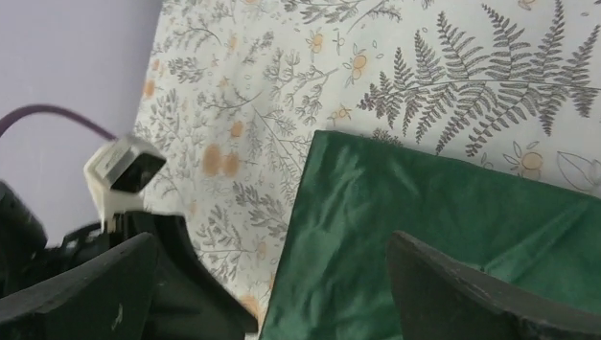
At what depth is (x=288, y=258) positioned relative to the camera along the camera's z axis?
361mm

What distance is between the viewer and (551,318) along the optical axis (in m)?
0.07

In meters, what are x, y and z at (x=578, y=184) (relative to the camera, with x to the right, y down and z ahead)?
(0.149, 0.008, 0.231)

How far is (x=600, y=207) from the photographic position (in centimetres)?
21.3

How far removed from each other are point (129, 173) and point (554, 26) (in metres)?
0.29

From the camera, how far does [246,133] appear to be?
441 millimetres

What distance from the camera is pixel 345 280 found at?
1.059ft

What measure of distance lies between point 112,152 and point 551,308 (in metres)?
0.29

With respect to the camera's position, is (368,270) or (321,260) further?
(321,260)

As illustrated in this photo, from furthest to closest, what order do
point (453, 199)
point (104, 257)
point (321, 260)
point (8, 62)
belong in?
point (8, 62) > point (321, 260) > point (453, 199) > point (104, 257)

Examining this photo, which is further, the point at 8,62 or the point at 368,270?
the point at 8,62

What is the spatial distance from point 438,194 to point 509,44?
0.333ft

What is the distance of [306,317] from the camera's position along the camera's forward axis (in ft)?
1.12

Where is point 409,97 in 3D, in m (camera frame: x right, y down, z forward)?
(0.079, -0.053, 0.310)

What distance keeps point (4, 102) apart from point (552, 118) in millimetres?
655

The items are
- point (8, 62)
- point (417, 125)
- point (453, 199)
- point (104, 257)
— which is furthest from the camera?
point (8, 62)

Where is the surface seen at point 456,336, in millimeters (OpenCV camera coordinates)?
(35, 37, 93)

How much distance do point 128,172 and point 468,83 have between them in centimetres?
24.8

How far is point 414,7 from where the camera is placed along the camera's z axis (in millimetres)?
316

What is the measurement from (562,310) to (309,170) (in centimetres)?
27.0

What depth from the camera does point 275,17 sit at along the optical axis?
0.43m

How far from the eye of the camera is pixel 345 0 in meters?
0.36

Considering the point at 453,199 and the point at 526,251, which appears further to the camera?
the point at 453,199
